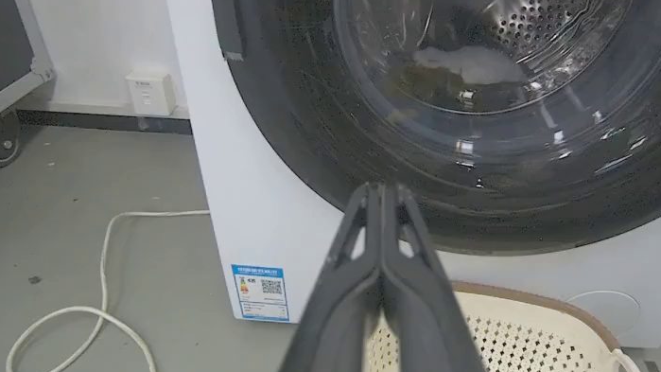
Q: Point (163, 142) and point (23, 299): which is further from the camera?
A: point (163, 142)
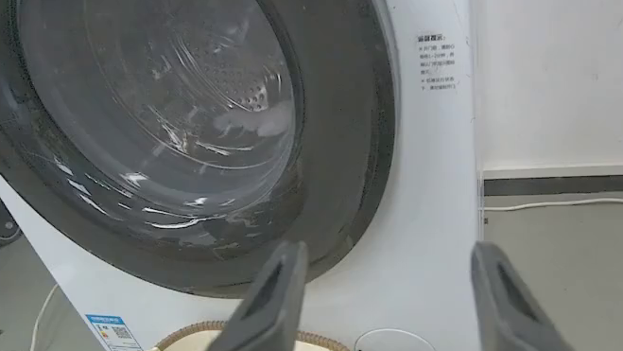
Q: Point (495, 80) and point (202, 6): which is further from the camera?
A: point (495, 80)
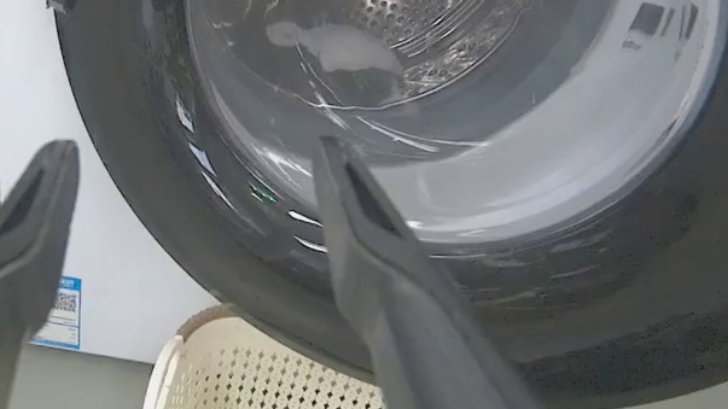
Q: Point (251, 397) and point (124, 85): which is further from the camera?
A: point (251, 397)
